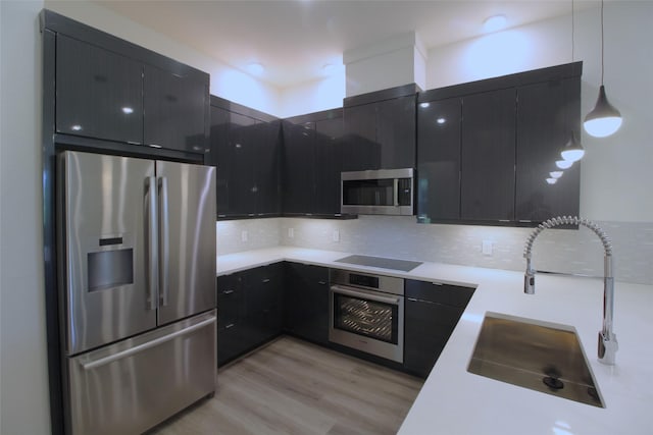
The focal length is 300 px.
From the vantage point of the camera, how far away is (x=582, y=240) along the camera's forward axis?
7.72ft

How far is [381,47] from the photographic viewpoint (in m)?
2.84

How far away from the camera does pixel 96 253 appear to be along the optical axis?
173 cm

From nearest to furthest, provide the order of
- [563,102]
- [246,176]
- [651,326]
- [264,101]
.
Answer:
[651,326]
[563,102]
[246,176]
[264,101]

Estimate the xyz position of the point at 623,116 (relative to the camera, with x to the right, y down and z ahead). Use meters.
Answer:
(2.21, -0.75, 2.22)

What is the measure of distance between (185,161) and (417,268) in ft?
7.19

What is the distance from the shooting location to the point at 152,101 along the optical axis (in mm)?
2049

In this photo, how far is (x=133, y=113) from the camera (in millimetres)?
1951

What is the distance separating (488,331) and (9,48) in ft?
9.57

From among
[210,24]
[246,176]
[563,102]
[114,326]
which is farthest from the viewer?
[246,176]

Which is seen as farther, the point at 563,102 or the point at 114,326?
the point at 563,102

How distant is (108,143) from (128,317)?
1.08m

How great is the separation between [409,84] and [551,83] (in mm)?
1060

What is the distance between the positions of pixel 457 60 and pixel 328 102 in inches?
57.3

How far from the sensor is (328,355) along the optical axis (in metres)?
3.00

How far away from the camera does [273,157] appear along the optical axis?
11.5ft

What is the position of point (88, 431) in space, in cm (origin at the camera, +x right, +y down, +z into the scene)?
(-134, 120, 168)

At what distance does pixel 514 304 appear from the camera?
1.77 meters

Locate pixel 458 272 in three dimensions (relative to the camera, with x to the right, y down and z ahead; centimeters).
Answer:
(114, 48, 258)

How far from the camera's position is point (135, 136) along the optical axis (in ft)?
6.45

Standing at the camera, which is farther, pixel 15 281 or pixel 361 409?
pixel 361 409

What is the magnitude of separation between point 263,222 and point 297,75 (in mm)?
1844
